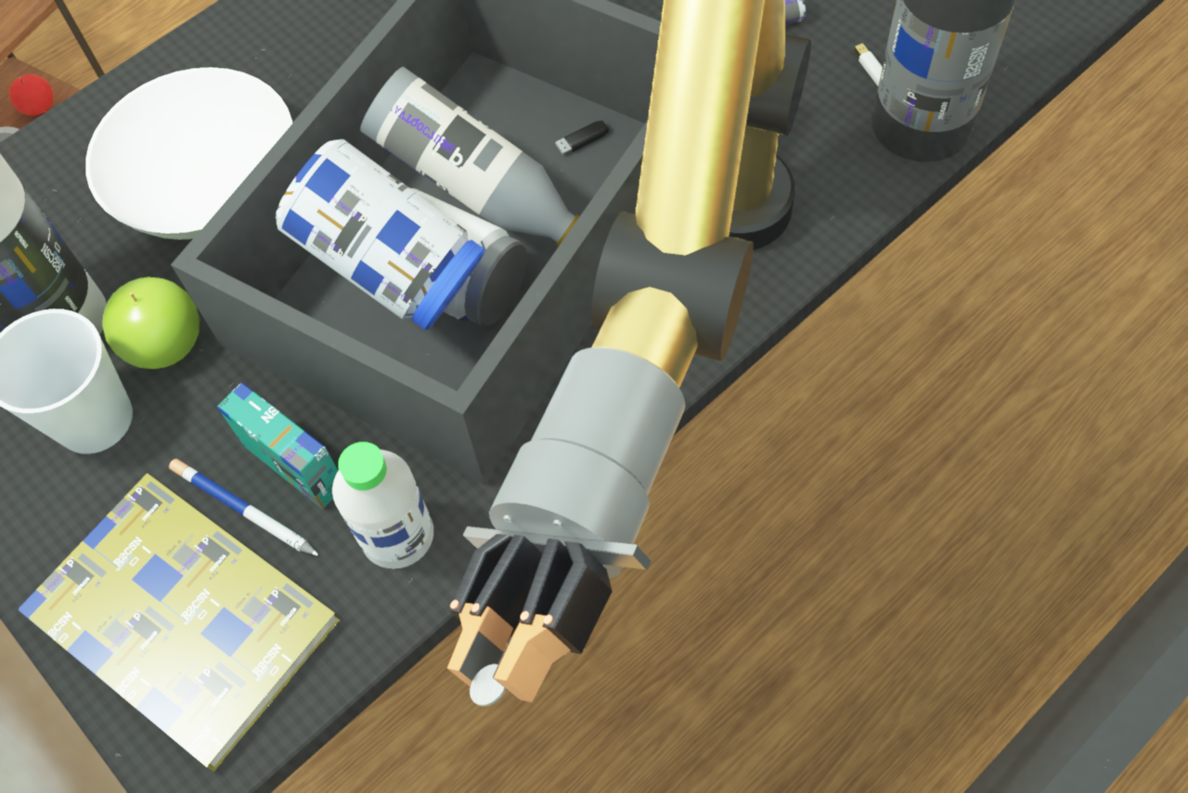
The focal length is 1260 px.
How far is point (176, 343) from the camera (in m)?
0.995
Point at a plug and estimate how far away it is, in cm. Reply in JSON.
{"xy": [582, 136], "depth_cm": 110.8}
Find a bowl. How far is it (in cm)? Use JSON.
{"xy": [182, 148], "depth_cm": 113.2}
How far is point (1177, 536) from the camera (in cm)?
166.1
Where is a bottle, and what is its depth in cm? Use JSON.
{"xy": [466, 158], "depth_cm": 97.8}
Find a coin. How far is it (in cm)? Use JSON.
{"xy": [485, 687], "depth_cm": 61.4}
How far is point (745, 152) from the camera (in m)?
0.970
